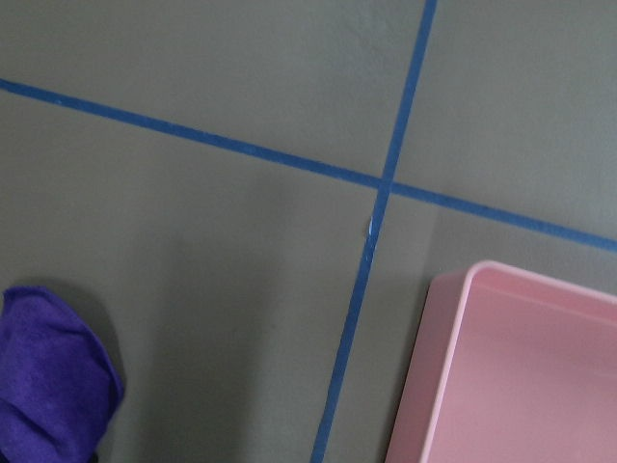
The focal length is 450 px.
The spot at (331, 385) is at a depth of 38 cm.
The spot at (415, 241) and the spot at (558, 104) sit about 18 cm from each other.
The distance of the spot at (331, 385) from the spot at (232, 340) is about 9 cm.
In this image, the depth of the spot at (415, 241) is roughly 38 cm.
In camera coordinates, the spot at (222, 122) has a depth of 39 cm.
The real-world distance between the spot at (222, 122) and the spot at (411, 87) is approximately 17 cm.
